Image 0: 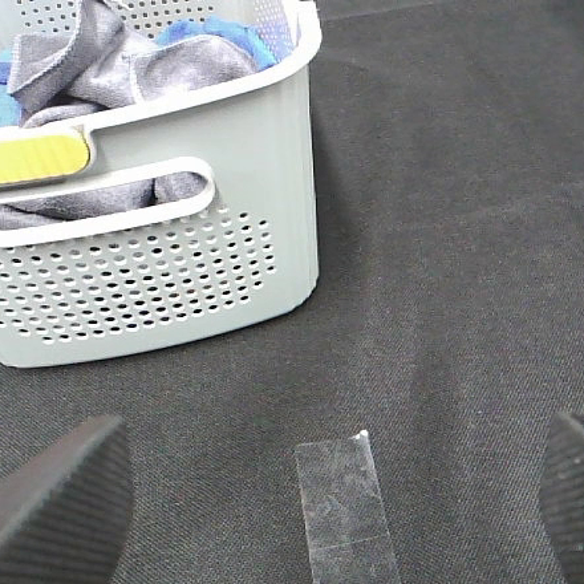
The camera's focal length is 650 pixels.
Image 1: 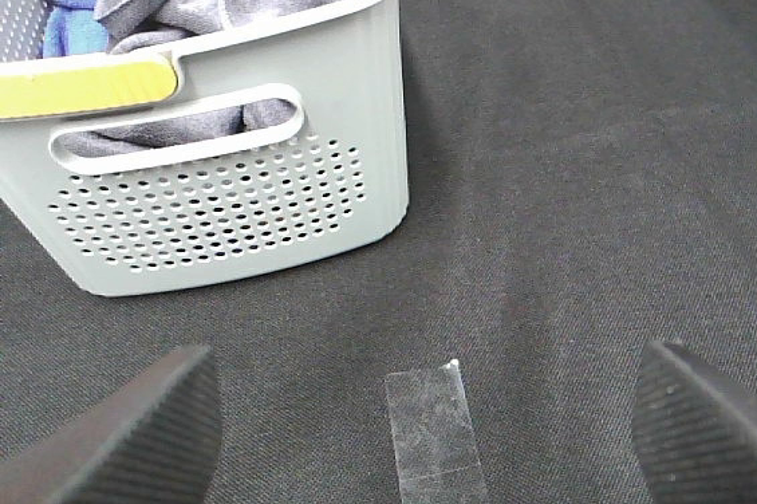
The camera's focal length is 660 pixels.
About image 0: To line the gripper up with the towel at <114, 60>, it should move 0.148 meters left and 0.058 meters up.
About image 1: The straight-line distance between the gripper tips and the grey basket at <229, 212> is 0.286 meters.
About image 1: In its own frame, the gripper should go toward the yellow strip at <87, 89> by 0.144 meters left and 0.022 meters up.
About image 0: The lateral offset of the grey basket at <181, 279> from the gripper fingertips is 0.088 meters left.
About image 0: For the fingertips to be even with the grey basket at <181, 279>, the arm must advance 0.264 meters.
